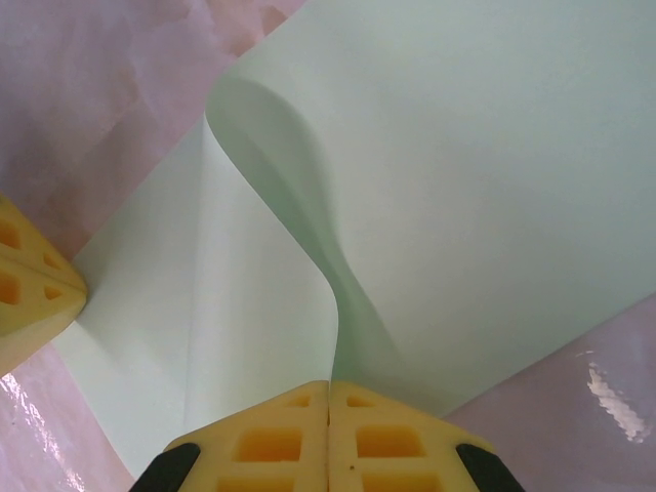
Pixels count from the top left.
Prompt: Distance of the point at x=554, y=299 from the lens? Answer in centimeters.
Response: 8.2cm

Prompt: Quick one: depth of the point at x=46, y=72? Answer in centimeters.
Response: 12.0cm

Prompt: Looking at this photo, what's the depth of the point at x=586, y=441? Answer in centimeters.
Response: 8.2cm

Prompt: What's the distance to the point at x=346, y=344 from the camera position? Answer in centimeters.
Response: 9.5cm

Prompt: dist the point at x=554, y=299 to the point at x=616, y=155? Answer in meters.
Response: 0.030m

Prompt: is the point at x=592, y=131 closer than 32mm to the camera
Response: No

